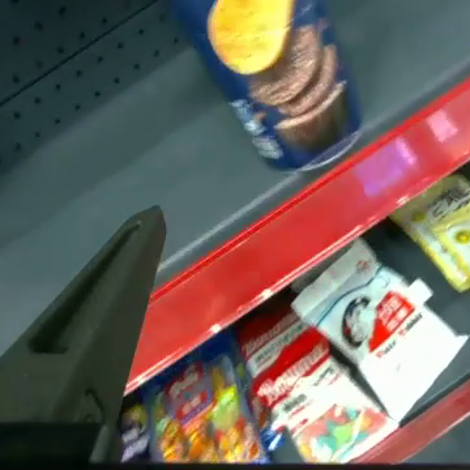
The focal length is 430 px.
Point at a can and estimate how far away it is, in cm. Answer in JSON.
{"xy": [265, 41], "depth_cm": 18.5}
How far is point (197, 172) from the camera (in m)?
0.29
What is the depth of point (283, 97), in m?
0.20
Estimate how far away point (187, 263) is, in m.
0.24
